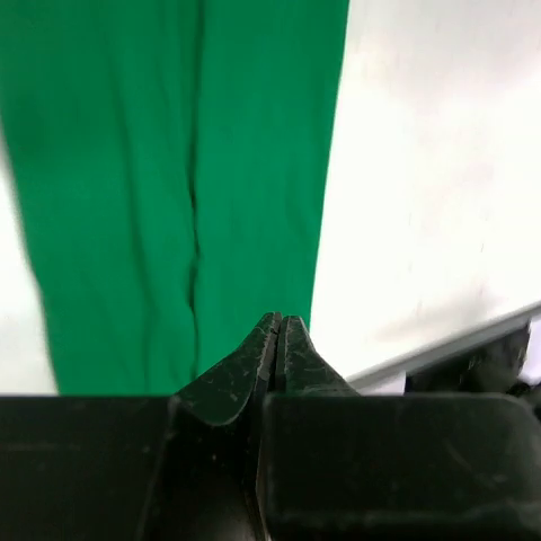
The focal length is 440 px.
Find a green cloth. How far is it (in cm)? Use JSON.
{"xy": [167, 123], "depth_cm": 27.0}
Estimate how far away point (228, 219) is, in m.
0.311
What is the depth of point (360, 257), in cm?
39.4
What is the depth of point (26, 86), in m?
0.231
